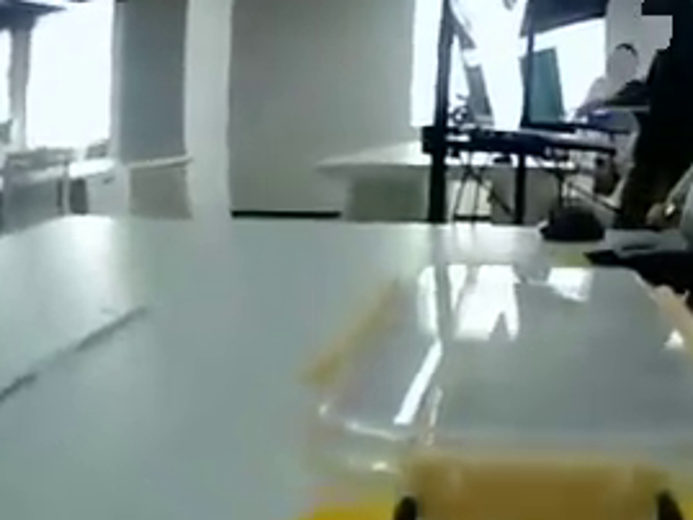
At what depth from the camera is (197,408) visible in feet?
1.096

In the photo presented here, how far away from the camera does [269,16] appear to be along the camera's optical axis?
4.975 metres

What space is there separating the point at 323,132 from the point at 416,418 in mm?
5101

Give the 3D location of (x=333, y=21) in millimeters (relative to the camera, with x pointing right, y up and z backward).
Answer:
(-240, 2235, -4863)

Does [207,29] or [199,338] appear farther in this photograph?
[207,29]

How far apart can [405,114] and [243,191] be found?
1764 mm

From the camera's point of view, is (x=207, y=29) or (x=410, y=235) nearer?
(x=410, y=235)

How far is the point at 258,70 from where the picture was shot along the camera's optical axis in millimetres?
5078

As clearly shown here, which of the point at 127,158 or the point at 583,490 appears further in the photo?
the point at 127,158

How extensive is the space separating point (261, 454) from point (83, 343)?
25.1cm

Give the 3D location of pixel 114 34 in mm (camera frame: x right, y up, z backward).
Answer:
(-2499, 2122, -4780)

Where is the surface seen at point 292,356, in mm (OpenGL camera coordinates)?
(-43, -71, -406)

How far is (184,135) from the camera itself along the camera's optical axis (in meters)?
4.331

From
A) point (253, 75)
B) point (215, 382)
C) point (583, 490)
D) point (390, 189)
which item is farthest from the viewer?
point (253, 75)

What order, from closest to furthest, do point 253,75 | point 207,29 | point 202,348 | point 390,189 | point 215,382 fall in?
point 215,382, point 202,348, point 390,189, point 207,29, point 253,75

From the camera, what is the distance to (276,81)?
506.3cm

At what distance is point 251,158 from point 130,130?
51.12 inches

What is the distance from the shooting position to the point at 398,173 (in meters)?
2.447

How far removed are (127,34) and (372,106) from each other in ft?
7.985

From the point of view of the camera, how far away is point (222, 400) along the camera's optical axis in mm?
343

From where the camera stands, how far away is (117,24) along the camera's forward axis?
4.757 m

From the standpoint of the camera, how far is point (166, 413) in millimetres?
328

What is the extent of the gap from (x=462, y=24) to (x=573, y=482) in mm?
1026
